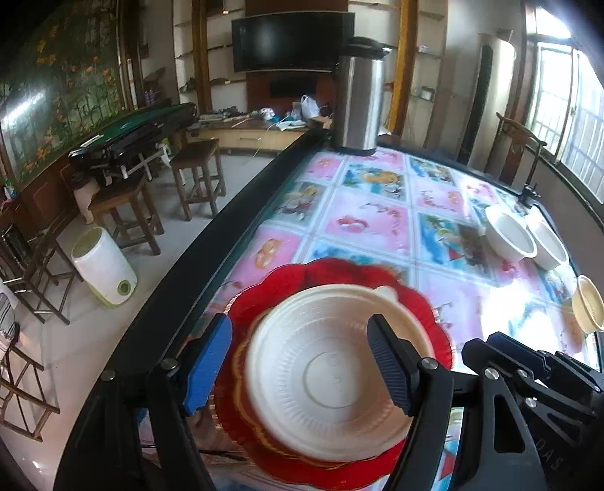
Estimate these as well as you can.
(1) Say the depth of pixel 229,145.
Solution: Pixel 229,145 sits about 221.4 centimeters away.
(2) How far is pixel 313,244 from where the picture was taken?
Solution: Depth: 30.9 centimeters.
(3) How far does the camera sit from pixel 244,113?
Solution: Approximately 227.0 centimeters.
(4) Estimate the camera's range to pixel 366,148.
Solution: About 53.2 centimeters from the camera.
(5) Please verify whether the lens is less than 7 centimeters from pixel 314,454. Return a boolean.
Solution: false
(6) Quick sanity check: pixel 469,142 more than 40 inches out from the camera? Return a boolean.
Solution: true
